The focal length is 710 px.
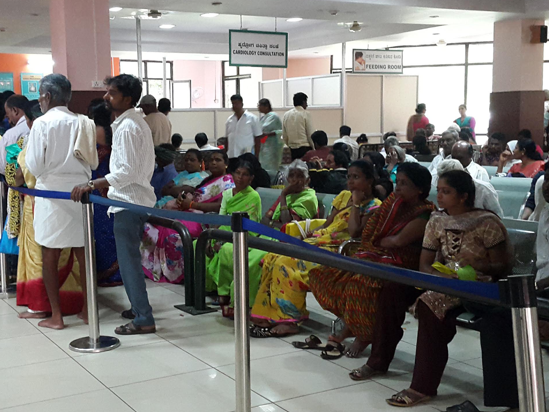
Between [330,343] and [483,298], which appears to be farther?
[330,343]

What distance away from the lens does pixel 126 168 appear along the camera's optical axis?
3.93 m

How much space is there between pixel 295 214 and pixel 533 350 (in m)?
3.08

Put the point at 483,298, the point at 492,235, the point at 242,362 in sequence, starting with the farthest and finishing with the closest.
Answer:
the point at 492,235 > the point at 242,362 > the point at 483,298

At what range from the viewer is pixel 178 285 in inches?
219

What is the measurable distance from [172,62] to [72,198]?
16569 mm

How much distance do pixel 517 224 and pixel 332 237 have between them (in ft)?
3.41

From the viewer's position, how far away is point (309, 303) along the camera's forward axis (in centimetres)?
491

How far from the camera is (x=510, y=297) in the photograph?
1805 millimetres

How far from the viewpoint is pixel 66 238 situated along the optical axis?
4196 millimetres

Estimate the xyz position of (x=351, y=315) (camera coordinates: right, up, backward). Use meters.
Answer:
(0.39, -0.55, -3.60)

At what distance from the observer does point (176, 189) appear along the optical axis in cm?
569

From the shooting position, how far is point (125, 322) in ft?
14.7

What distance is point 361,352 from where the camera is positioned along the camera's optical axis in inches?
151

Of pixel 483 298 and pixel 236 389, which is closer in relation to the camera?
pixel 483 298

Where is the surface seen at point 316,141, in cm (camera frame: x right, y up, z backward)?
(49, 76, -834)

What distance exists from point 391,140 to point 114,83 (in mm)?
5099

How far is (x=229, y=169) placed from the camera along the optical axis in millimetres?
6407

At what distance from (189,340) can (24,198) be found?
1.50 meters

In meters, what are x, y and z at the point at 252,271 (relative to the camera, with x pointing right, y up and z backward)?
(-0.14, -0.40, -4.33)

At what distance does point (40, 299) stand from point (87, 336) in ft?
2.00

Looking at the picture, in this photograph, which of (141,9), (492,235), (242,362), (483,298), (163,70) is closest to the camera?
(483,298)
